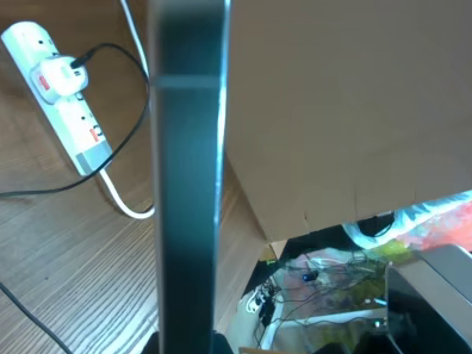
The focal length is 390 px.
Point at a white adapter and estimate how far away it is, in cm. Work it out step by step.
Position in the image: (57, 81)
Endpoints: (39, 105), (87, 78)
Span in the image = sqrt((87 - 39)^2 + (105 - 78)^2) = 55 px
Actual span ≈ 7.1 cm
Depth = focal length * actual span / span in the image = 390 * 7.1 / 55 = 50.3 cm
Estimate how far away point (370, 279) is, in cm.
231.5
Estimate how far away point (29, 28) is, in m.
0.483
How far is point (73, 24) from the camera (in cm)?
59.3
